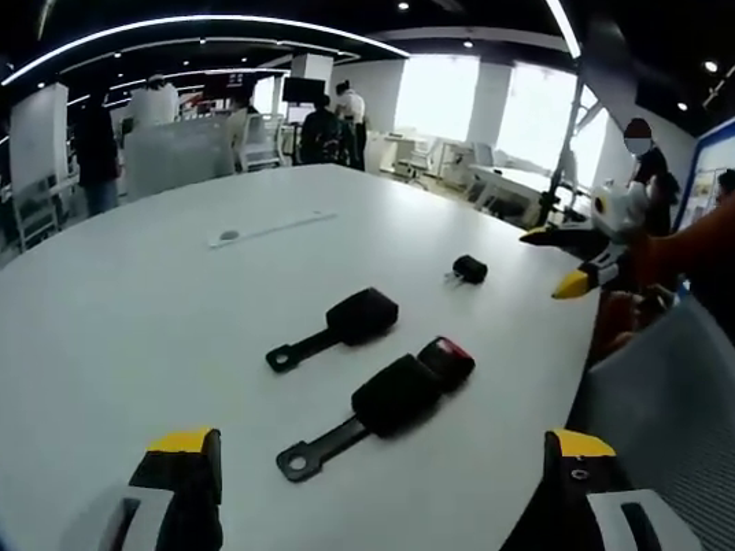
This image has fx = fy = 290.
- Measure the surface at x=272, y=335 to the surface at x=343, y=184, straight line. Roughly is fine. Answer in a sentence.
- I'd say 67 cm.
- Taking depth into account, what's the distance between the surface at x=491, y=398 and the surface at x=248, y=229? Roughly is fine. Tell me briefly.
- About 49 cm apart.
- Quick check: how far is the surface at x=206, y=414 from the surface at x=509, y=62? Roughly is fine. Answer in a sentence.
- I'd say 568 cm.
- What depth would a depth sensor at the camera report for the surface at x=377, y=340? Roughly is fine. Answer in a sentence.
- It's roughly 32 cm from the lens.
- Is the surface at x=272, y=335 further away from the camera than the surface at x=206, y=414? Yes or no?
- Yes.
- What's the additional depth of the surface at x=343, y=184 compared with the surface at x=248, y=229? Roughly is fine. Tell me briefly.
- Just about 35 cm.
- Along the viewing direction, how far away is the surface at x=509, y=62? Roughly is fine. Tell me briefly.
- Somewhere near 355 cm.
